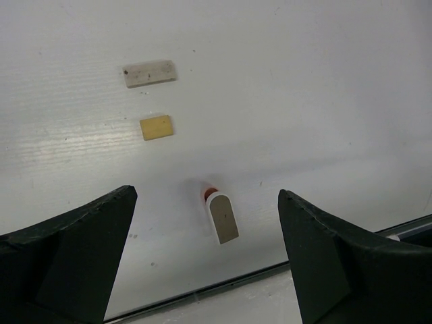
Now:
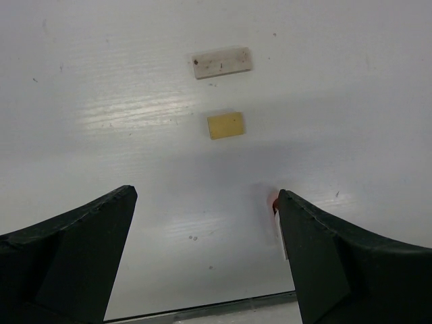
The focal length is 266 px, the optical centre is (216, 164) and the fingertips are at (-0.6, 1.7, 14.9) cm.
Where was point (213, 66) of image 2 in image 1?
[142, 75]
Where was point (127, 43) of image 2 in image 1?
[60, 56]
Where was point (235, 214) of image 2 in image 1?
[171, 209]
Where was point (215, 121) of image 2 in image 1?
[147, 123]
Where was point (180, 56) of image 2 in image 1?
[111, 68]
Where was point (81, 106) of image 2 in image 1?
[14, 114]
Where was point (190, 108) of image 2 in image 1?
[123, 113]
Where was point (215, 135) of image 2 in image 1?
[148, 136]
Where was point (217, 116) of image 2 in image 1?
[149, 119]
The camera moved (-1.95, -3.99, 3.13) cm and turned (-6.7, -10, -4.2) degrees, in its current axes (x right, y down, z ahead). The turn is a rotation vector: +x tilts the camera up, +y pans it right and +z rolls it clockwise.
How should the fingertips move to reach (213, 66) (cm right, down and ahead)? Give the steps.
In image 1: (142, 75)
Lens distortion: small
Without the rotation = (142, 75) rotated by (6.7, 10, 4.2) degrees = (196, 39)
Disparity in y = 39 - 66 = -27 px
Pixels from centre = 39 - 164 = -125 px
Depth = (focal length * move down - pixels from centre * move ahead) / disparity = (266 * (-3.99) - (-125) * 3.13) / (-27) = (-1061.34 - (-391.25)) / (-27) = -670.09 / (-27) = 24.8 cm
Right of the camera = (x - centre x) * depth / focal length = (213 - 216) * 24.8 / 266 = -0.3 cm
Down from the camera = (y - centre y) * depth / focal length = (66 - 164) * 24.8 / 266 = -9.1 cm
From the fingertips = (right, down, depth) - fingertips = (-0.3, -9.1, 24.8) - (-0.6, 1.7, 14.9) = (0.3, -10.8, 9.9) cm
Would the fingertips close on that exact spot? no
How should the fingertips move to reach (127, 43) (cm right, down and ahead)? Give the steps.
In image 1: (60, 56)
Lens distortion: small
Without the rotation = (60, 56) rotated by (6.7, 10, 4.2) degrees = (119, 19)
Disparity in y = 19 - 43 = -24 px
Pixels from centre = 19 - 164 = -145 px
Depth = (focal length * move down - pixels from centre * move ahead) / disparity = (266 * (-3.99) - (-145) * 3.13) / (-24) = (-1061.34 - (-453.85)) / (-24) = -607.49 / (-24) = 25.3 cm
Right of the camera: about -8.5 cm
Down from the camera: about -11.6 cm
From the fingertips = (right, down, depth) - fingertips = (-8.5, -11.6, 25.3) - (-0.6, 1.7, 14.9) = (-7.9, -13.3, 10.4) cm
Would the fingertips close on that exact spot? no
